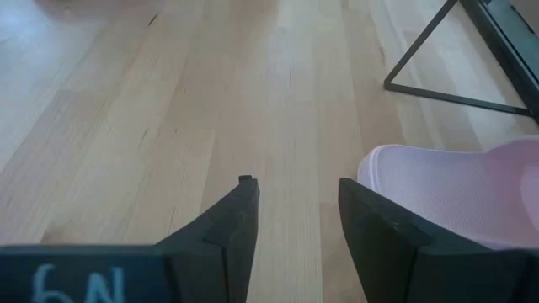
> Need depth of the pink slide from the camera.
243 mm
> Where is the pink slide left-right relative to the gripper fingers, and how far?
169 mm right
